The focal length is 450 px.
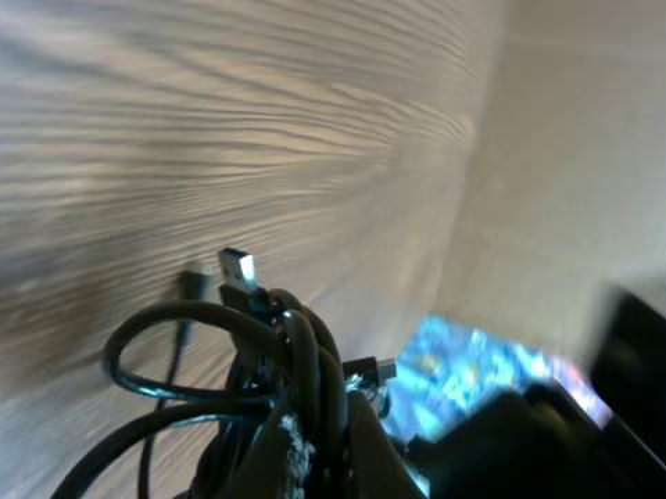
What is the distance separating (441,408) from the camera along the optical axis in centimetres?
110.7

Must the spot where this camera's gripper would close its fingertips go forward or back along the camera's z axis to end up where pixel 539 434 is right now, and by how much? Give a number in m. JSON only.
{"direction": "forward", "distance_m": 0.053}

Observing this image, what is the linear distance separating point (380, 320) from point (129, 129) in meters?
0.49

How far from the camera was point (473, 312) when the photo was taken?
3.265ft

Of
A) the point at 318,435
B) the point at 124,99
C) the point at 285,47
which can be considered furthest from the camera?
the point at 285,47

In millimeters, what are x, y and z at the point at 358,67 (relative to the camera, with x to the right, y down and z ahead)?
(19, -132, 326)

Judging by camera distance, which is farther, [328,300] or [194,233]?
[328,300]

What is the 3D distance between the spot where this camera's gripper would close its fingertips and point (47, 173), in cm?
11.8

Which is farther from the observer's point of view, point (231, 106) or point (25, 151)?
point (231, 106)

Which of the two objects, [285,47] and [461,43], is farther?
[461,43]

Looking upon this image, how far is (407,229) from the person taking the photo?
0.59 m

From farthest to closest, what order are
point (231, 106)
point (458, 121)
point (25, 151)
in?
point (458, 121), point (231, 106), point (25, 151)

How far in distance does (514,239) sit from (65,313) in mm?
886

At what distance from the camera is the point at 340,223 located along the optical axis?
0.38 meters

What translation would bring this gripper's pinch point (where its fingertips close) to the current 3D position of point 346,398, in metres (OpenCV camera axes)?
(0.003, -0.006, -0.011)

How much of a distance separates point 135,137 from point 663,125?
90.9 cm

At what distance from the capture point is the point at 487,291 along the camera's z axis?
0.97 metres

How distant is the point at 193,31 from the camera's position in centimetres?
18.0

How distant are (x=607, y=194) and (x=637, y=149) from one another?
92 millimetres

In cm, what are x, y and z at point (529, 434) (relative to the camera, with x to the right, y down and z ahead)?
(6.5, 6.1, 14.8)

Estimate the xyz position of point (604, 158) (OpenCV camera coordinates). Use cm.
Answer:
(49.8, -16.7, 82.2)

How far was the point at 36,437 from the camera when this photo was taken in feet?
0.55

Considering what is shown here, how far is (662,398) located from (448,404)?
1.05 meters

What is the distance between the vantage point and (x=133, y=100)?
0.540 ft

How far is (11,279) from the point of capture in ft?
0.47

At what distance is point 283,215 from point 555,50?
0.77m

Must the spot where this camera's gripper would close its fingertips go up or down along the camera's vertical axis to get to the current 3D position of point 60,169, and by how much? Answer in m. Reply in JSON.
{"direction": "up", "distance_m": 0.060}
